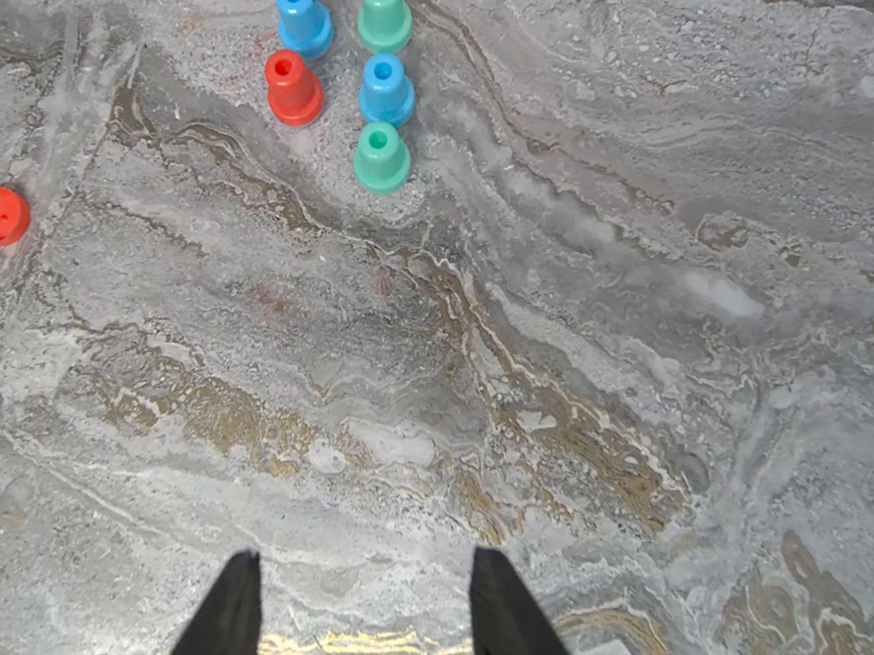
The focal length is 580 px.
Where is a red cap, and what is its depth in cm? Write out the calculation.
Location: (295, 85)
Opposite edges: (286, 50), (302, 126)
Size in the image = sqrt((302 - 286)**2 + (126 - 50)**2) = 78 px
Real size ~ 3.3 cm
Distance = focal length * real size / size in the image = 580 * 3.3 / 78 = 24.5 cm
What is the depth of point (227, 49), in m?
0.29
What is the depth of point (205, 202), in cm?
28.1
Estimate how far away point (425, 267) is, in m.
0.27
